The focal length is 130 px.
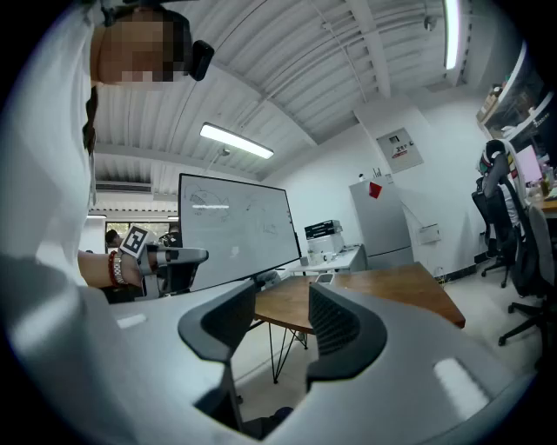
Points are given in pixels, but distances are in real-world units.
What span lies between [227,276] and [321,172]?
2.258 metres

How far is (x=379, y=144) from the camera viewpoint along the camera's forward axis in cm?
149.2

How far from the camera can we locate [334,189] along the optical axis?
85.06 inches

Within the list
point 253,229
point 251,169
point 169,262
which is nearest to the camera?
point 169,262

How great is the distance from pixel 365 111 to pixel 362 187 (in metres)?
1.485

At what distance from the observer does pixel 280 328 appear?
1336 mm

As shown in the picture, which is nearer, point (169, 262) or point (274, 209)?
point (169, 262)

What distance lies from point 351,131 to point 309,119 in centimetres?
78.2

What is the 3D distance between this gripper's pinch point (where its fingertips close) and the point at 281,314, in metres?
0.550

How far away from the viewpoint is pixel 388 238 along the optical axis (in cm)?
118.0

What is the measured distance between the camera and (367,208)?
1.313 m

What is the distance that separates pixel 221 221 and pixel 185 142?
1900mm

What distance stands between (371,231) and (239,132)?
240.2 cm

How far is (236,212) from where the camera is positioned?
3.716 ft

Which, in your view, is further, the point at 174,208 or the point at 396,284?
the point at 174,208

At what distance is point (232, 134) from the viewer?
151.5cm

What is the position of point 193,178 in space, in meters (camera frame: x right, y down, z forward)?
(-0.711, -0.331, 0.929)

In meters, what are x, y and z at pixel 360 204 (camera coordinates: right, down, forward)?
(0.911, -0.165, 1.355)

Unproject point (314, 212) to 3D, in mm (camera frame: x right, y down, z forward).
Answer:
(634, -125, 2409)

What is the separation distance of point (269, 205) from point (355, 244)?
1.426 m

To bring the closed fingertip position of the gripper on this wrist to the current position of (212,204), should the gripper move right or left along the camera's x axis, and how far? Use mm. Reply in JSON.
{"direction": "left", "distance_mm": 549}

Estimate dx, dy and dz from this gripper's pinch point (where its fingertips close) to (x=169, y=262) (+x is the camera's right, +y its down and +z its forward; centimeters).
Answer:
(-21.5, 3.3, 10.1)

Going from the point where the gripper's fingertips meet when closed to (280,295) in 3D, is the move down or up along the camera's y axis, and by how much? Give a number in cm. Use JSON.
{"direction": "down", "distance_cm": 42.1}

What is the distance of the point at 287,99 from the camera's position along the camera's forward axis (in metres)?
1.509

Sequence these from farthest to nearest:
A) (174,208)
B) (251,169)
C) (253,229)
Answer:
(174,208) → (251,169) → (253,229)

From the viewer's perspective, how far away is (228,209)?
1.084 meters
